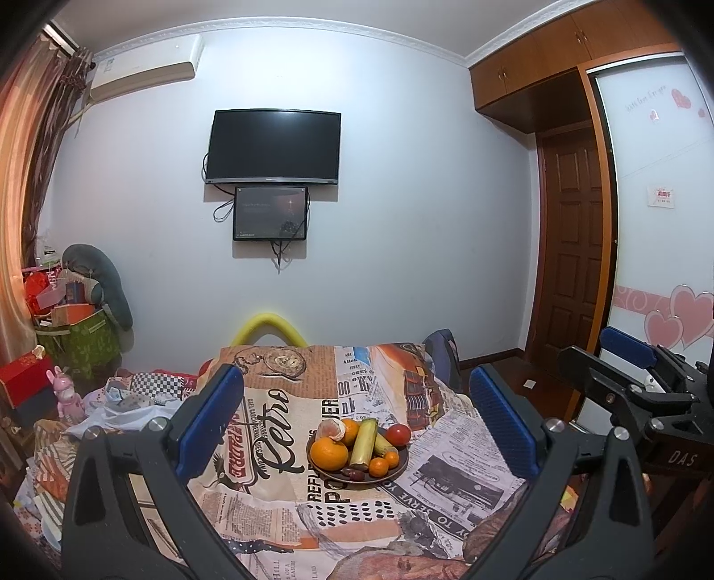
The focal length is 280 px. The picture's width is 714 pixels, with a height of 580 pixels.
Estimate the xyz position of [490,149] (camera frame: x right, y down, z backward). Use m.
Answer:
(1.026, -1.068, -1.754)

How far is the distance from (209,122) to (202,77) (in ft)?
1.202

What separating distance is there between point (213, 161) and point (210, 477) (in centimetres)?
140.7

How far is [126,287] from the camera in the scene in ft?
3.924

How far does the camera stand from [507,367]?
1986mm

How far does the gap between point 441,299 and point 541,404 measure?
1.056m

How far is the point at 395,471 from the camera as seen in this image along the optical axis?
0.397 meters

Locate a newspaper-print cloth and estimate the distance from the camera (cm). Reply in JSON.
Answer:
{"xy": [277, 513], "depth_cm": 30.2}

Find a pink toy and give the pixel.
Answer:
(67, 395)

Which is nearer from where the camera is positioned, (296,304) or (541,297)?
(296,304)

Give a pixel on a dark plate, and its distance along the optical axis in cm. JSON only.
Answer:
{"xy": [398, 469], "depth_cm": 40.5}

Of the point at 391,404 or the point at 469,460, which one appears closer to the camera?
the point at 469,460

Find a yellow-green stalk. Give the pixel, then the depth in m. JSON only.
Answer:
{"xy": [364, 442], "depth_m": 0.443}

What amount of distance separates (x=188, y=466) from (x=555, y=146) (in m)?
2.585

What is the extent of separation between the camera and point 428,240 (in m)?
1.716

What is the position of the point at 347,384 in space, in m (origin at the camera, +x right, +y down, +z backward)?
(-0.028, 0.267, -0.720)

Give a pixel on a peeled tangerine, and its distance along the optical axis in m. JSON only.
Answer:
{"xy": [331, 428], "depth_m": 0.446}

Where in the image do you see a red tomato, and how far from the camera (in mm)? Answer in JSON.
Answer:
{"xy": [398, 434], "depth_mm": 475}

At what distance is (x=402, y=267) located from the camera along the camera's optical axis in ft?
5.557

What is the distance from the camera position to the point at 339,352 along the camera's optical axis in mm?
877

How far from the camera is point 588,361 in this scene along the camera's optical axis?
9.5 cm

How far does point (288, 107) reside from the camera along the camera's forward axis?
1318 millimetres

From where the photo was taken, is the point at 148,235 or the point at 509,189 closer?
the point at 148,235
